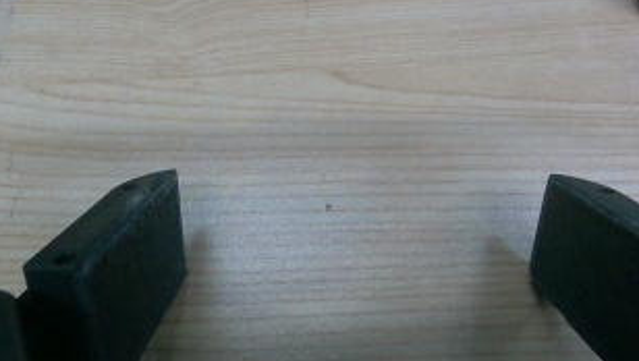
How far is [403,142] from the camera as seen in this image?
0.470 ft

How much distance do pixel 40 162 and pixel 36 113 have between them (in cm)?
2.0

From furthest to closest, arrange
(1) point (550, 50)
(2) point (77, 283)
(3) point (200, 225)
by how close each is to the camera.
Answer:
(1) point (550, 50)
(3) point (200, 225)
(2) point (77, 283)

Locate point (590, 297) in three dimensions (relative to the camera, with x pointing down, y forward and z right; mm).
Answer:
(22, 84, 51)

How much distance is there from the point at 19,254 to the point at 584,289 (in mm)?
142

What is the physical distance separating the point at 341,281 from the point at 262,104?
0.210 feet

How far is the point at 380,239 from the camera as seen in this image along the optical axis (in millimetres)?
128

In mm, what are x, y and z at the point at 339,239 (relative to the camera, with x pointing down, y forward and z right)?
(17, 128, 6)

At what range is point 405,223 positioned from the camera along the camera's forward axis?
13.1cm

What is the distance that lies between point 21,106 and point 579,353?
0.18 metres

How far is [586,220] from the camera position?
0.08 metres

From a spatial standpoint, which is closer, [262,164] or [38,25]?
[262,164]

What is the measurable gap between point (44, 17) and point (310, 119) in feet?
0.36

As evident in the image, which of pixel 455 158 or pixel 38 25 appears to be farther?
pixel 38 25

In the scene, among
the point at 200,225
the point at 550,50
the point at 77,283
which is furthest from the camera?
the point at 550,50

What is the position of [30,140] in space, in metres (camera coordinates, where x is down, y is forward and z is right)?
(-0.013, 0.144, -0.093)

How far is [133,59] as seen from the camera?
6.24 inches

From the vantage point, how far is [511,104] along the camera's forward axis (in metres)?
0.15

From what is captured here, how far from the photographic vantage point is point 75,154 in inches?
5.58

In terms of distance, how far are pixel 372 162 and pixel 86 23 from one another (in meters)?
0.12

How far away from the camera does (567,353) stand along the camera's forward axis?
0.10 meters

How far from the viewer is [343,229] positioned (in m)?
0.13

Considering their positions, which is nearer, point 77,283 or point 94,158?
point 77,283
